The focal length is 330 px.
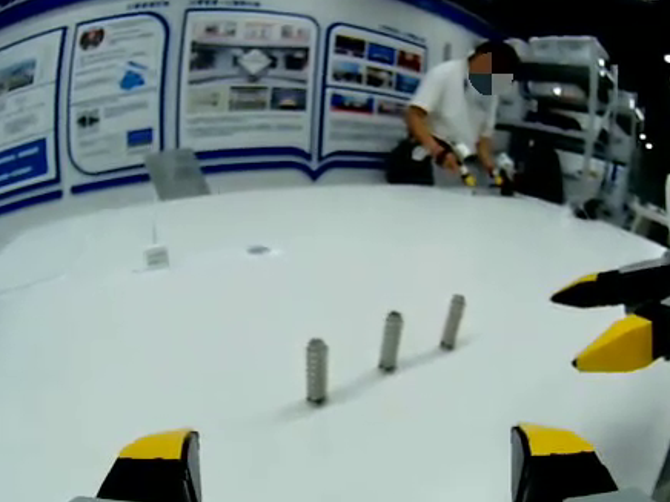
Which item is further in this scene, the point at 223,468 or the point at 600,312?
the point at 600,312

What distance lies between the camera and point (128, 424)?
18.8 cm

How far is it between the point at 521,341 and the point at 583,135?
212.7 cm

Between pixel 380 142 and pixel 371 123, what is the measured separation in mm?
180

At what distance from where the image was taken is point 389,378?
266 millimetres

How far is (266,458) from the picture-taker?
182 millimetres

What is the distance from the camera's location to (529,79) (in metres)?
2.273

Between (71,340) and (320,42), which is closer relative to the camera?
(71,340)

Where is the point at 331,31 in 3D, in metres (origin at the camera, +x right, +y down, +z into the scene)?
(-0.047, -1.649, 2.036)

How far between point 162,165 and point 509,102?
256.9 centimetres

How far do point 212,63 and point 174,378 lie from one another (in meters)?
2.141

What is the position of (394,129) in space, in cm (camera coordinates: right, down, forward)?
(48.8, -103.6, 259.8)

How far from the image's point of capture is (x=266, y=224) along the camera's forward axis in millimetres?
701

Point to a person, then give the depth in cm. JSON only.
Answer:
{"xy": [452, 111], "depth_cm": 142.8}

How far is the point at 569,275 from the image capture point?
51.7 centimetres

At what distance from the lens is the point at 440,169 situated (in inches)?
58.40

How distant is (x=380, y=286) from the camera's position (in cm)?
43.9
